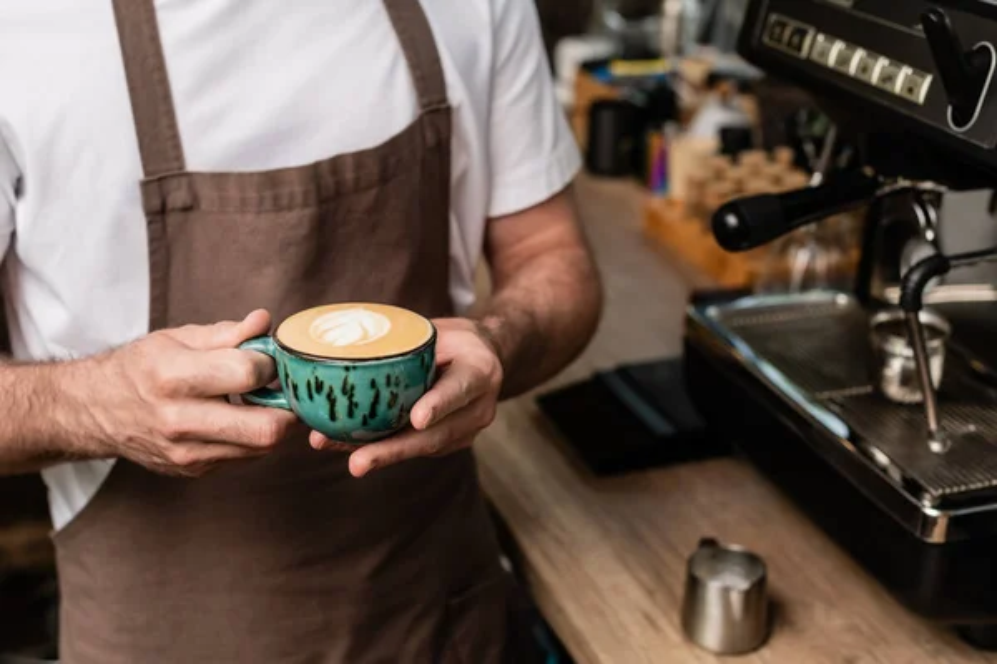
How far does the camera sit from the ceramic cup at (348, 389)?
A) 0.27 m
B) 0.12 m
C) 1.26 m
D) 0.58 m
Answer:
C
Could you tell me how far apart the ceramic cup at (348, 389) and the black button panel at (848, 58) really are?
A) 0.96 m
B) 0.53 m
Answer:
B
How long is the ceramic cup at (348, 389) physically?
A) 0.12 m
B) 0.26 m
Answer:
A
